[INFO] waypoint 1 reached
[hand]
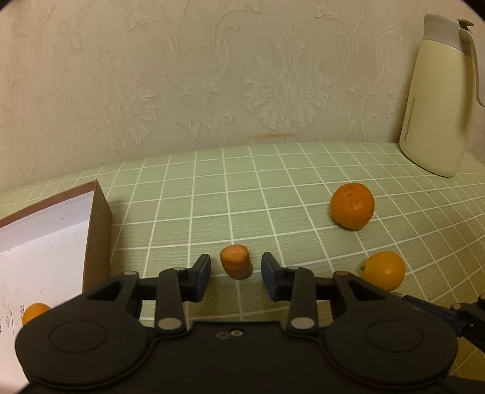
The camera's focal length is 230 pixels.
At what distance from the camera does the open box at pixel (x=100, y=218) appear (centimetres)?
18.1cm
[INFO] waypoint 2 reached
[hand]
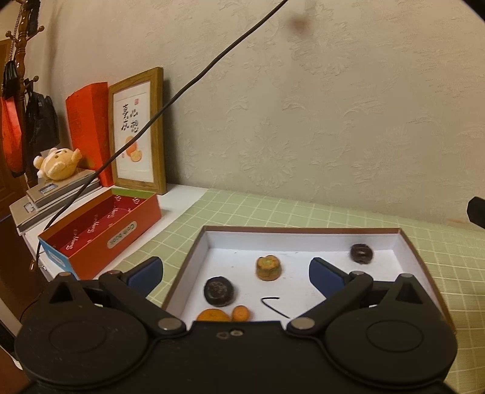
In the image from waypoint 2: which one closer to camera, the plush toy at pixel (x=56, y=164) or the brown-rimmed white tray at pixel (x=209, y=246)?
the brown-rimmed white tray
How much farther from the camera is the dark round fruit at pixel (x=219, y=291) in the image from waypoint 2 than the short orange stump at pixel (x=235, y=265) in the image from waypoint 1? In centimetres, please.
11.0cm
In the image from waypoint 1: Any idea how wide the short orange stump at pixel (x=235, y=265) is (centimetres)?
2.0cm
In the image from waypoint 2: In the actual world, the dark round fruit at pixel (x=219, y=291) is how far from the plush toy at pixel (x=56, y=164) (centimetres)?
72.2cm
